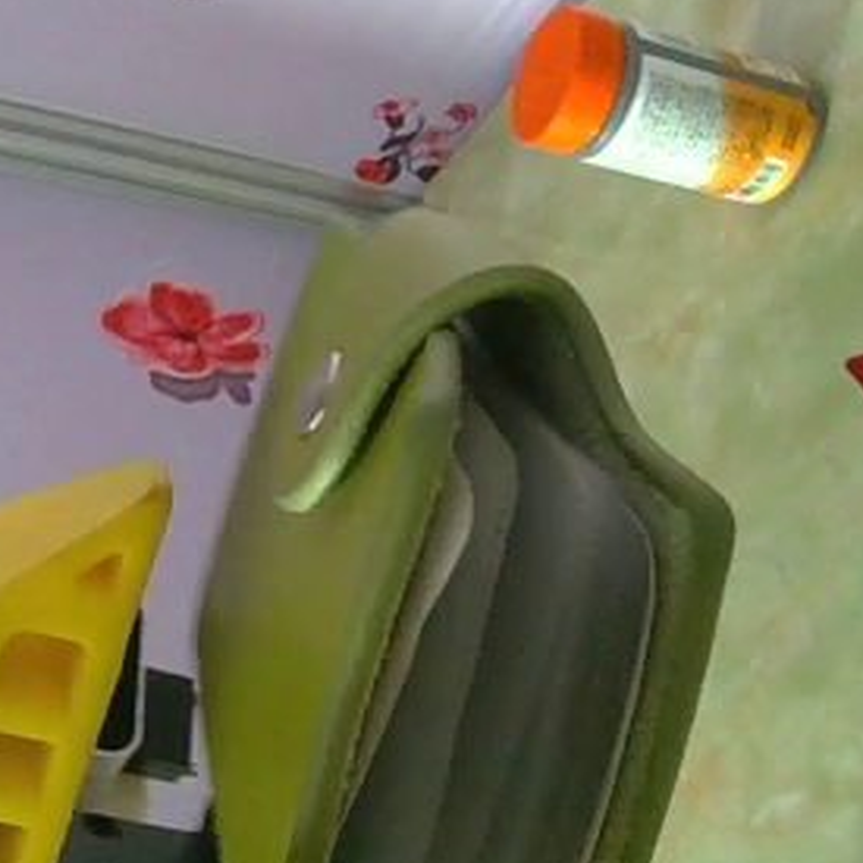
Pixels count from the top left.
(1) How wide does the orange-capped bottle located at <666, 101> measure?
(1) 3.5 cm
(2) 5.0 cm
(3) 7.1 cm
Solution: 2
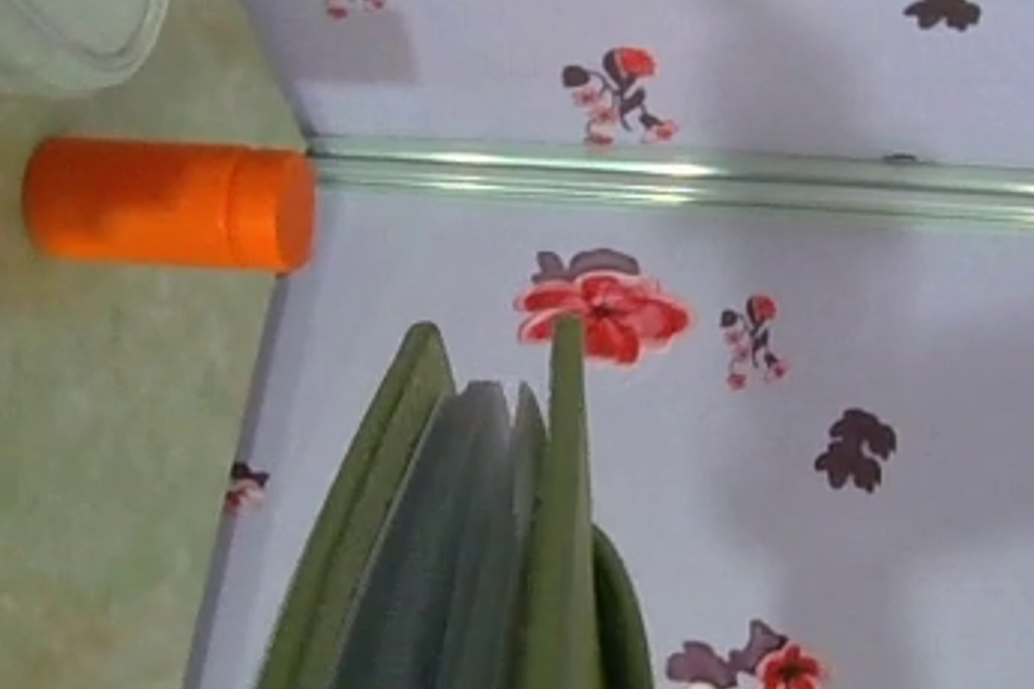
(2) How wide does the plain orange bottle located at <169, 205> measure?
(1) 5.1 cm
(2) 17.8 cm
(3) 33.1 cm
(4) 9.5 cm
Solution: 1
